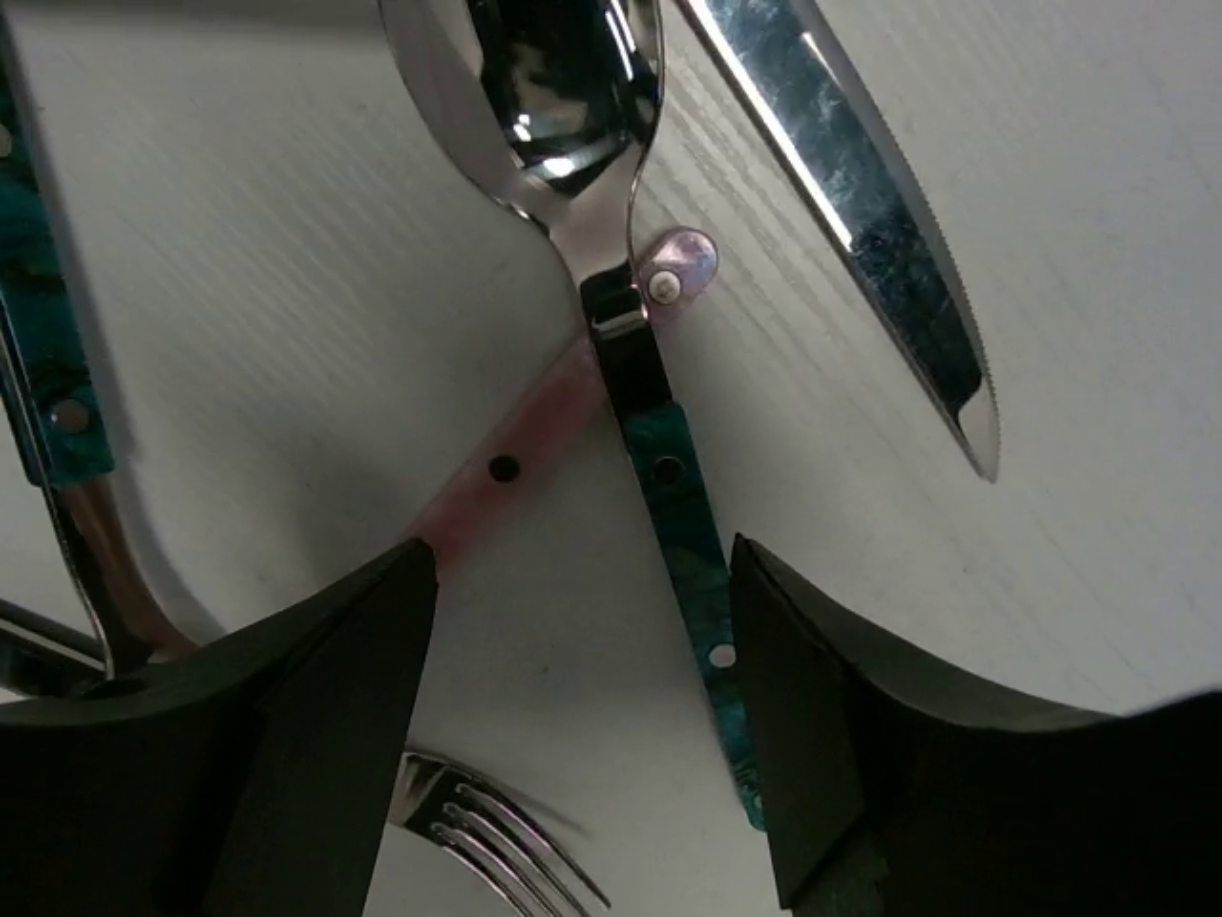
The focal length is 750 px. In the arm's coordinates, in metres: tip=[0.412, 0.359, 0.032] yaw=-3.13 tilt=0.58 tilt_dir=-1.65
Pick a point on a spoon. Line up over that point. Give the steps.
Spoon: pixel (545, 79)
Spot straight below the gripper: (578, 530)
Error right in the picture ~ -0.005 m
Error up in the picture ~ 0.086 m
Picture right, in the arm's axes = (cos(yaw), sin(yaw)) = (cos(-3.13), sin(-3.13)) = (-1.000, -0.012)
Picture up, in the arm's axes = (-sin(yaw), cos(yaw)) = (0.012, -1.000)
Move = error right * picture right + error up * picture up = -0.005 * (-1.000, -0.012) + 0.086 * (0.012, -1.000) = (0.006, -0.086) m
New position = tip + move = (0.412, 0.359) + (0.006, -0.086) = (0.418, 0.273) m
Length of the move = sqrt(0.006**2 + (-0.086)**2) = 0.086 m
Already lined up (within 0.02 m)? 0.086 >= 0.02, so no
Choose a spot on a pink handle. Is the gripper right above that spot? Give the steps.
Pink handle: pixel (518, 449)
Spot straight below the gripper: (578, 530)
Error right in the picture ~ -0.013 m
Error up in the picture ~ 0.018 m
Picture right, in the arm's axes = (cos(yaw), sin(yaw)) = (cos(-3.13), sin(-3.13)) = (-1.000, -0.012)
Picture up, in the arm's axes = (-sin(yaw), cos(yaw)) = (0.012, -1.000)
Move = error right * picture right + error up * picture up = -0.013 * (-1.000, -0.012) + 0.018 * (0.012, -1.000) = (0.013, -0.018) m
New position = tip + move = (0.412, 0.359) + (0.013, -0.018) = (0.425, 0.341) m
Length of the move = sqrt(0.013**2 + (-0.018)**2) = 0.022 m
Lined up (within 0.02 m)? 0.022 >= 0.02, so no
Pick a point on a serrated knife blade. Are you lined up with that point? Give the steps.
Serrated knife blade: pixel (860, 191)
Spot straight below the gripper: (578, 530)
Error right in the picture ~ 0.052 m
Error up in the picture ~ 0.068 m
Picture right, in the arm's axes = (cos(yaw), sin(yaw)) = (cos(-3.13), sin(-3.13)) = (-1.000, -0.012)
Picture up, in the arm's axes = (-sin(yaw), cos(yaw)) = (0.012, -1.000)
Move = error right * picture right + error up * picture up = 0.052 * (-1.000, -0.012) + 0.068 * (0.012, -1.000) = (-0.051, -0.069) m
New position = tip + move = (0.412, 0.359) + (-0.051, -0.069) = (0.361, 0.290) m
Length of the move = sqrt((-0.051)**2 + (-0.069)**2) = 0.086 m
Lined up (within 0.02 m)? 0.086 >= 0.02, so no
